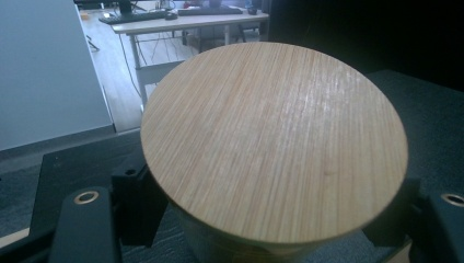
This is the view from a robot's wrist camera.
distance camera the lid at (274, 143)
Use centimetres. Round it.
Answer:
7 cm.
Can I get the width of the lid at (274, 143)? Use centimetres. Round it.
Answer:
8 cm.
